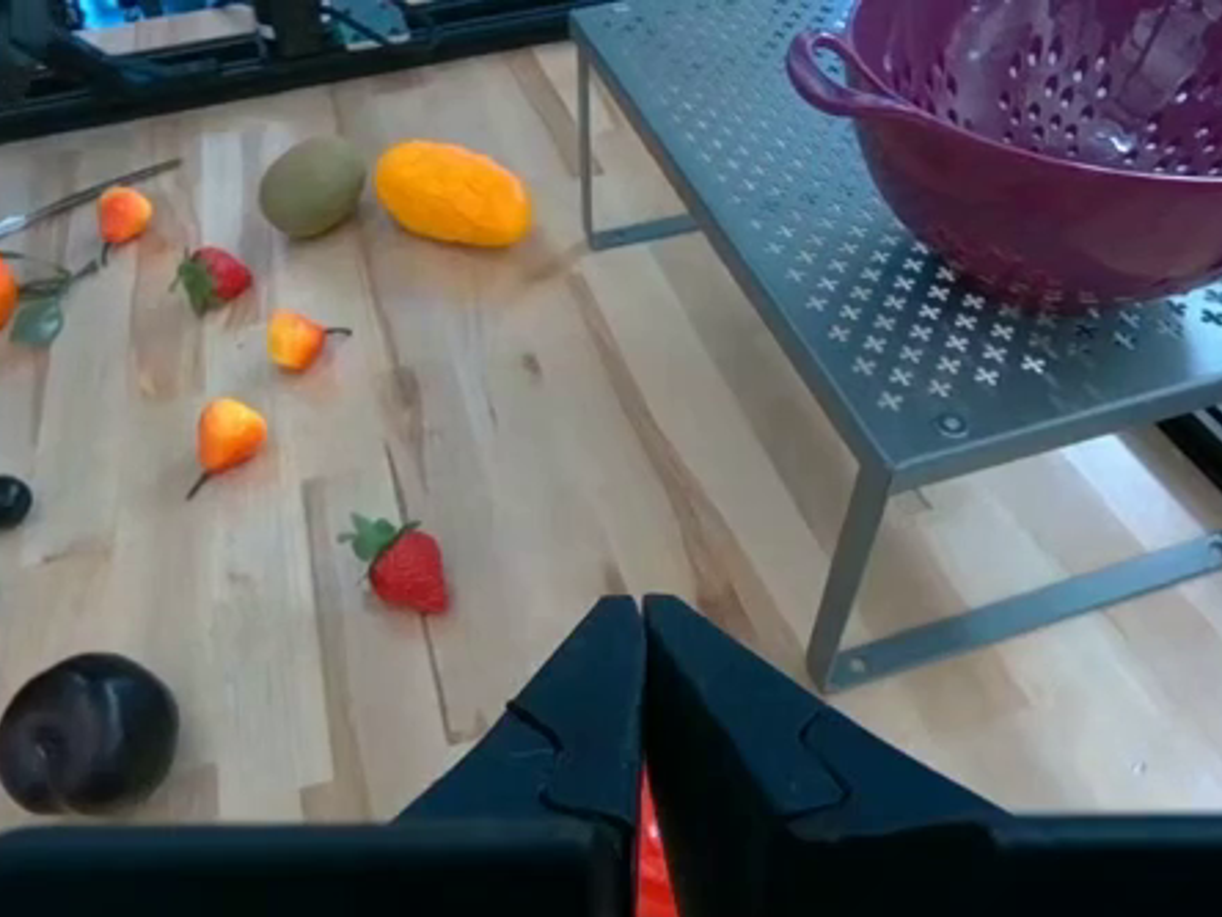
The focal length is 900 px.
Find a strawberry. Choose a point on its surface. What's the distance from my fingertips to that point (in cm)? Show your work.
Where the fingertips would meet: pixel (654, 644), depth ≈ 10.9 cm
Strawberry: pixel (400, 552), depth ≈ 37.7 cm
Forward = object depth - fingertip depth = 37.7 - 10.9 = 26.8 cm
Right of the fingertips ≈ -8.0 cm
Down from the fingertips ≈ 0.7 cm
Straight-line distance = sqrt(forward^2 + right^2 + down^2) = sqrt(26.8^2 + (-8.0)^2 + 0.7^2) = 28.0 cm
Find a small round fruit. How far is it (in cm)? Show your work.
Position in the image: (309, 191)
Opposite edges: (275, 225), (351, 149)
Apparent size = sqrt((351 - 275)^2 + (225 - 149)^2) = 107 px
Real size ≈ 6.6 cm
Distance = focal length * real size / apparent size = 900 * 6.6 / 107 = 55.5 cm
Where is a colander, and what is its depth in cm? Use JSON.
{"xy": [1116, 141], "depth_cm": 30.3}
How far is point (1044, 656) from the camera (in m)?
0.355
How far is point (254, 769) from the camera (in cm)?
34.3
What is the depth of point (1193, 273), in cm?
22.9
